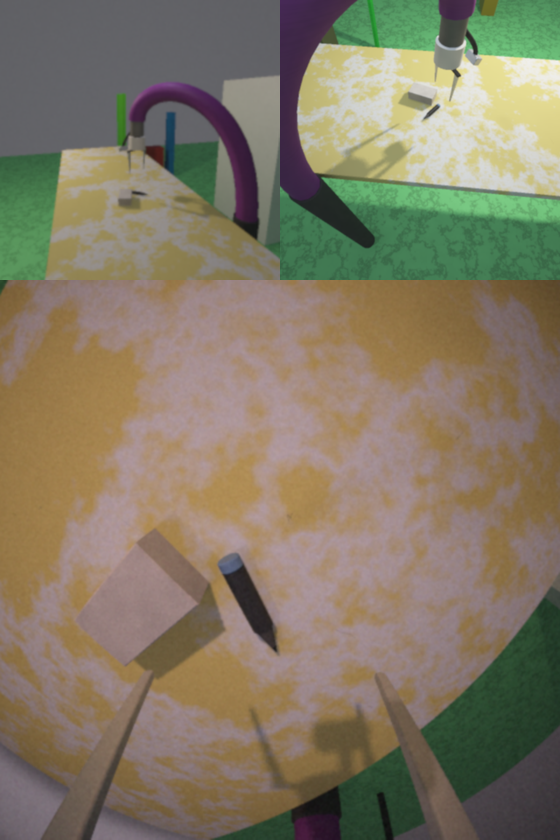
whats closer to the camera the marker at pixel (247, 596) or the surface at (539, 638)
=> marker at pixel (247, 596)
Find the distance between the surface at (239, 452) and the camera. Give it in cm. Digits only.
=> 17.8
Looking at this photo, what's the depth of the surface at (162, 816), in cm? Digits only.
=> 42.2
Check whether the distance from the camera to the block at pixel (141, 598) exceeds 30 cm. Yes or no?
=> no
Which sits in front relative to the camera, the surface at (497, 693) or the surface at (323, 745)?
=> surface at (323, 745)
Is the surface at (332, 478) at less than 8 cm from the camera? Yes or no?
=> no
